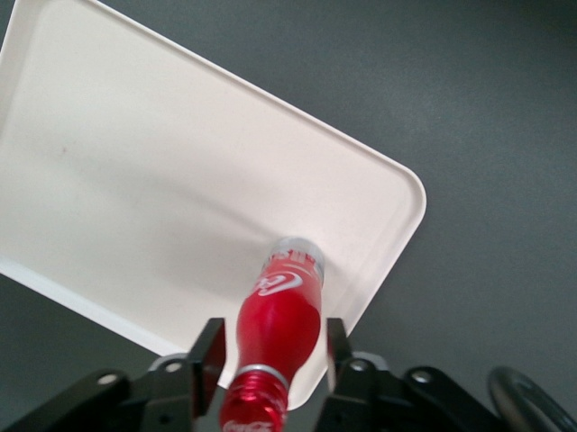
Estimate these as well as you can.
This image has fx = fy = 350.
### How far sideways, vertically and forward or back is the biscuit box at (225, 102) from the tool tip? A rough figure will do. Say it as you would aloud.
Not in frame

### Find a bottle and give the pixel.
(280, 306)

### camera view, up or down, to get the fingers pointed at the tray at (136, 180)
Up

